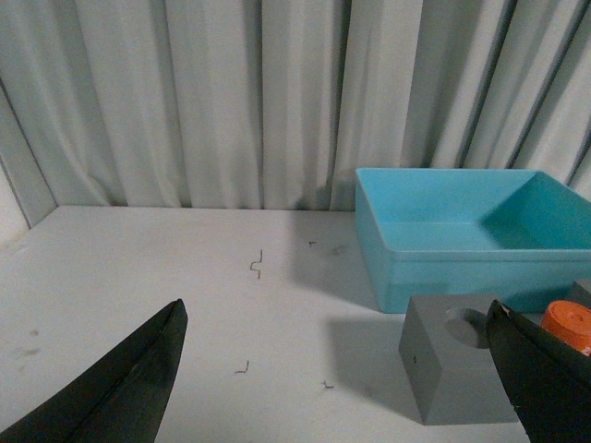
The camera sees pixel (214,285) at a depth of 51 centimetres.
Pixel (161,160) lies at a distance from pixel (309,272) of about 32 centimetres.
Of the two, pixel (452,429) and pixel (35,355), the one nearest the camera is pixel (452,429).
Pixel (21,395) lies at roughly 36 centimetres from the camera.
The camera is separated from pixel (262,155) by 63 centimetres.
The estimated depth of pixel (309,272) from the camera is 53 centimetres.
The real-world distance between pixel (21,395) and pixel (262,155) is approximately 45 centimetres.
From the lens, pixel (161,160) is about 62 centimetres away.
